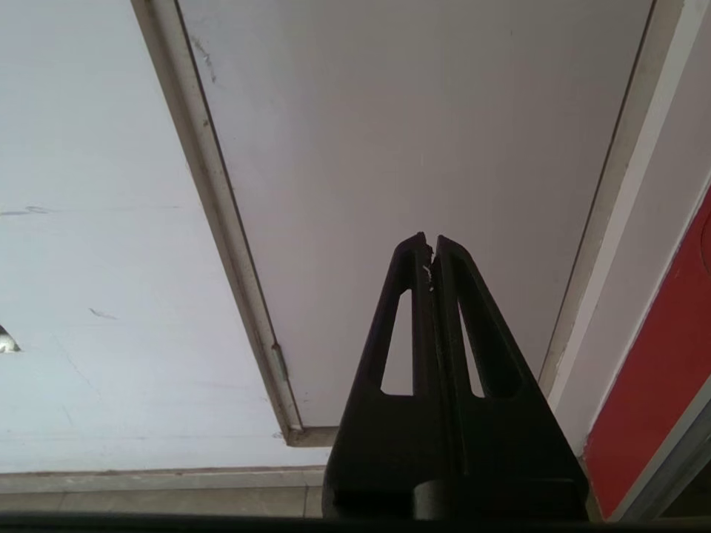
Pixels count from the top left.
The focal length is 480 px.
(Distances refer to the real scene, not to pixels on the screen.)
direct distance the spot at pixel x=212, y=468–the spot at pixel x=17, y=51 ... 95.1 cm
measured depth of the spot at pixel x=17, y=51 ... 53.5 cm
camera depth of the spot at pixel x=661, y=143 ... 56.2 cm
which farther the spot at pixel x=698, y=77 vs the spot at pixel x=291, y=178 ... the spot at pixel x=291, y=178
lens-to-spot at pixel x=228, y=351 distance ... 86.4 cm
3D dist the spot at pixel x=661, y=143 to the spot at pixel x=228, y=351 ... 73.0 cm
